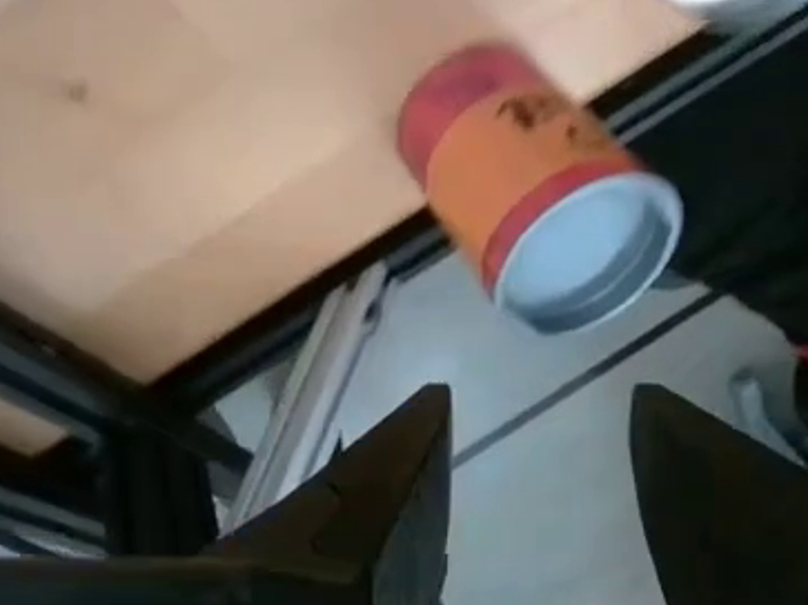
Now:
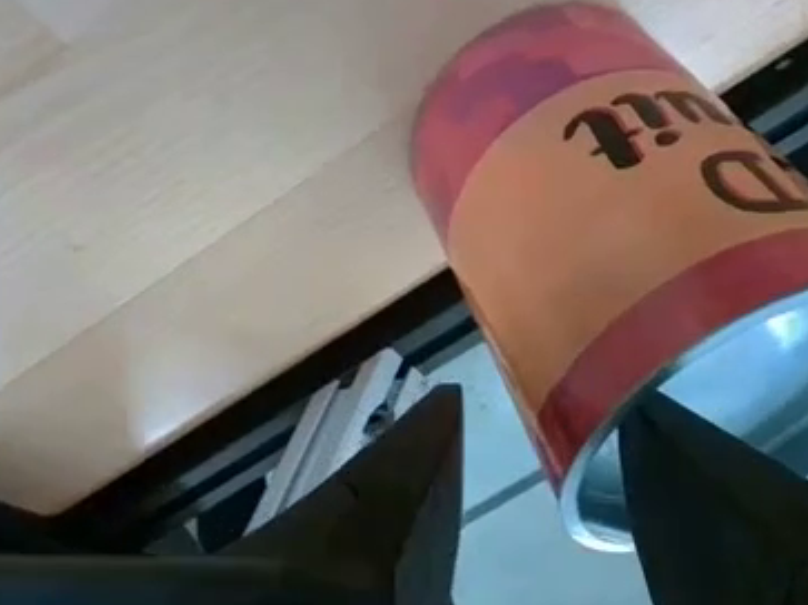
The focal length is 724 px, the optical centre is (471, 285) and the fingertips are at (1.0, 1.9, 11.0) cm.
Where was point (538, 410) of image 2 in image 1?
[481, 252]
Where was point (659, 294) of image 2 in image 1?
[540, 186]
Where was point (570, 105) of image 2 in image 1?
[498, 99]
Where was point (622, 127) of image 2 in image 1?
[527, 110]
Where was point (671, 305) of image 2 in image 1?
[544, 188]
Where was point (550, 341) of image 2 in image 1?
[493, 211]
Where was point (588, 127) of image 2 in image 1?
[510, 109]
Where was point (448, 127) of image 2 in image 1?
[430, 110]
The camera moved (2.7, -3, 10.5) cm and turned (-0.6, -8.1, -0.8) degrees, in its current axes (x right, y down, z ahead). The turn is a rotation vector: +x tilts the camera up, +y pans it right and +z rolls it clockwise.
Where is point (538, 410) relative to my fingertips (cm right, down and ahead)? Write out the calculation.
Match in image 1: (481, 252)
Lens distortion: small
Without the rotation = (481, 252) rotated by (0.6, 8.1, 0.8) degrees = (585, 245)
Disparity in y = 245 - 410 = -165 px
Pixels from centre = 245 - 285 = -40 px
Depth = (focal length * move down - pixels from centre * move ahead) / disparity = (724 * (-3) - (-40) * 10.5) / (-165) = (-2172 - (-420)) / (-165) = -1752 / (-165) = 10.6 cm
Right of the camera = (x - centre x) * depth / focal length = (538 - 471) * 10.6 / 724 = 1.0 cm
Down from the camera = (y - centre y) * depth / focal length = (410 - 285) * 10.6 / 724 = 1.8 cm
From the fingertips = (right, down, depth) - fingertips = (1.0, 1.8, 10.6) - (1.0, 1.9, 11.0) = (0.0, -0.1, -0.4) cm
Between the fingers? yes
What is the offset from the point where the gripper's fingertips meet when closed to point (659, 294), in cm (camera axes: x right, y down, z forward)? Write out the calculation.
Match in image 1: (540, 186)
Lens distortion: small
Without the rotation = (540, 186) rotated by (0.6, 8.1, 0.8) degrees = (647, 177)
Disparity in y = 177 - 294 = -117 px
Pixels from centre = 177 - 285 = -108 px
Depth = (focal length * move down - pixels from centre * move ahead) / disparity = (724 * (-3) - (-108) * 10.5) / (-117) = (-2172 - (-1134)) / (-117) = -1038 / (-117) = 8.9 cm
Right of the camera = (x - centre x) * depth / focal length = (659 - 471) * 8.9 / 724 = 2.3 cm
Down from the camera = (y - centre y) * depth / focal length = (294 - 285) * 8.9 / 724 = 0.1 cm
From the fingertips = (right, down, depth) - fingertips = (2.3, 0.1, 8.9) - (1.0, 1.9, 11.0) = (1.3, -1.8, -2.1) cm
Between the fingers? no
